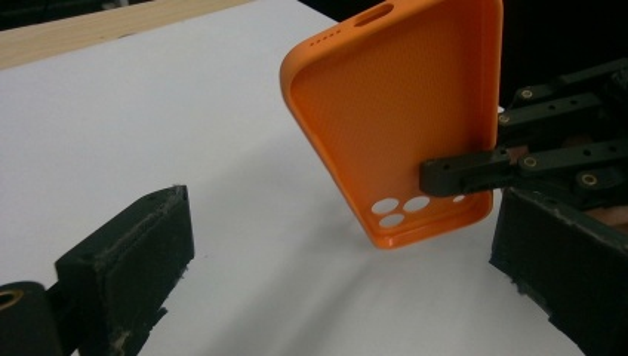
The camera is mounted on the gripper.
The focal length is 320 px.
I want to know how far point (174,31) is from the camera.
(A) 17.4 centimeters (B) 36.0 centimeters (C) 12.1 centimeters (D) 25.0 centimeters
(B)
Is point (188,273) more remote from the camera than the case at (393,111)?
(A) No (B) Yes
(B)
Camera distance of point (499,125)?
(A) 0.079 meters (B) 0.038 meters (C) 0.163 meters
(C)
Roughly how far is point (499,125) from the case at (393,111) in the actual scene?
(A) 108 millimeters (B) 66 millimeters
(B)
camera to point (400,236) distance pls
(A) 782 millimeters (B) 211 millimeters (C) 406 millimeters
(B)
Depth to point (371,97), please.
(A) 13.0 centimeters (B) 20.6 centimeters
(A)
